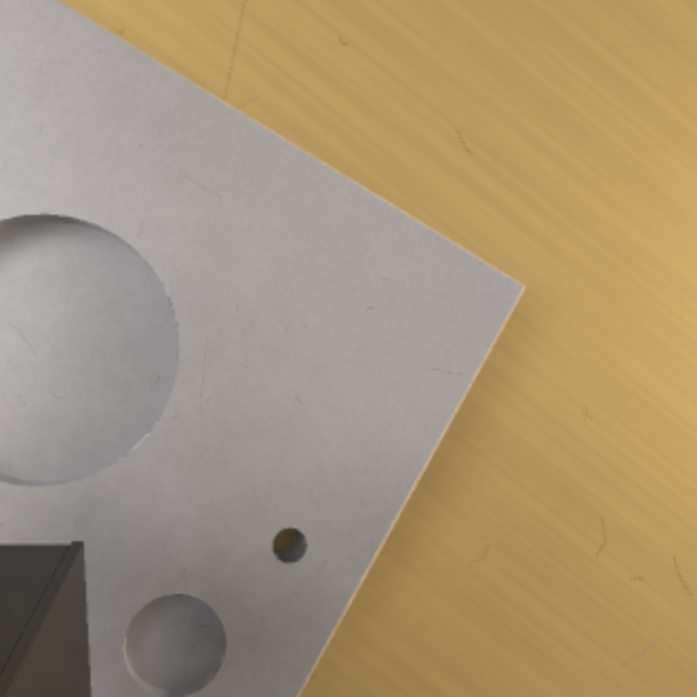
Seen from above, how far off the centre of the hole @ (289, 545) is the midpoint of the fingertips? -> 0.011 m
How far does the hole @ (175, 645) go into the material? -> 0.003 m
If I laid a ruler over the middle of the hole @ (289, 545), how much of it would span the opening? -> 0.005 m
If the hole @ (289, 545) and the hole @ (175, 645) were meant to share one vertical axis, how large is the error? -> 0.019 m
